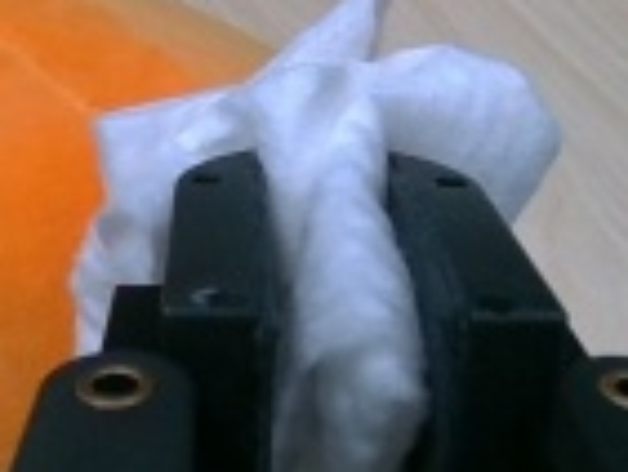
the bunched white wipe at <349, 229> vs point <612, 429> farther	the bunched white wipe at <349, 229>
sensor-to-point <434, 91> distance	11.7 centimeters
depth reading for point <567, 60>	29.1 centimeters
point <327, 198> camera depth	9.4 centimeters
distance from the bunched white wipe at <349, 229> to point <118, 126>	3.5 centimeters
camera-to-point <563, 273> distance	24.7 centimeters
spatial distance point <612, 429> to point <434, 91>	5.9 centimeters
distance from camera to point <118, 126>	11.2 centimeters
